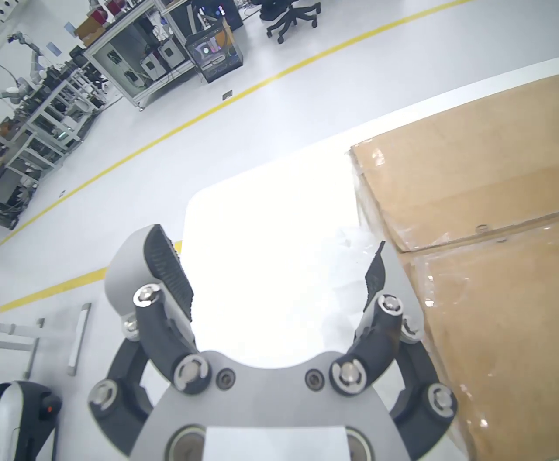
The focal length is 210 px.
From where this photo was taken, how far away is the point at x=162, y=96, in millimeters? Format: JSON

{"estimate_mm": 2859}

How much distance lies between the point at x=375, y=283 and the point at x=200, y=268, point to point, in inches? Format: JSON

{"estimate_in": 15}

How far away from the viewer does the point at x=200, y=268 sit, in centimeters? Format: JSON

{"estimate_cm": 44}

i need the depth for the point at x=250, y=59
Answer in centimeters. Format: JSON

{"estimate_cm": 229}

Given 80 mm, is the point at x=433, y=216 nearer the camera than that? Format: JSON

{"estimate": false}

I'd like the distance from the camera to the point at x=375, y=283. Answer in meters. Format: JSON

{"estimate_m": 0.10}

